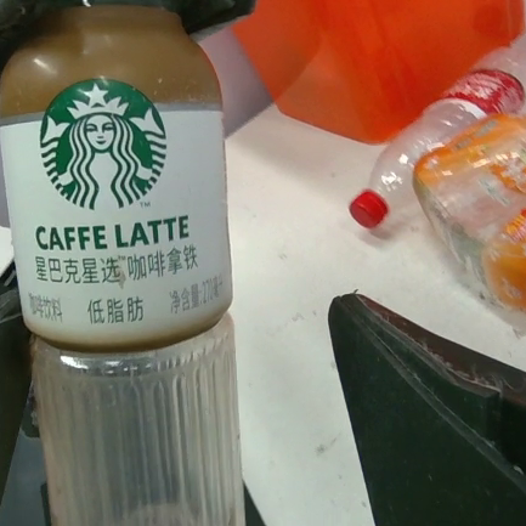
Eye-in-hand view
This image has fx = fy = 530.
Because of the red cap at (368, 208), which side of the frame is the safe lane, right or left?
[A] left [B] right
A
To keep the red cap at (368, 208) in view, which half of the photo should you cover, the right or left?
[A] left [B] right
A
